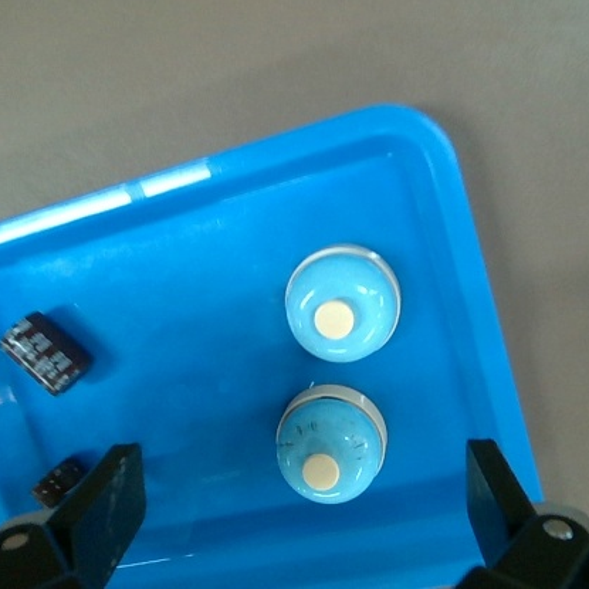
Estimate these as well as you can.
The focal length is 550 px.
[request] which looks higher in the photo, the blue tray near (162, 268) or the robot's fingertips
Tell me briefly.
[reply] The blue tray near (162, 268) is higher in the photo.
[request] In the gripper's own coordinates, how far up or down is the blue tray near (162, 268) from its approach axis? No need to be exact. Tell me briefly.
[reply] Go 3 cm up.
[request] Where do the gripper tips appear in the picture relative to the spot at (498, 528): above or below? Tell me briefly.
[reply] The gripper tips appear above the spot at (498, 528) in the picture.
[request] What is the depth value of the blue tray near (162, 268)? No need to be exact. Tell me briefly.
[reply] I'd say 33 cm.
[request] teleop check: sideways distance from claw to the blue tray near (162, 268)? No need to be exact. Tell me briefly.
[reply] About 9 cm to the left.
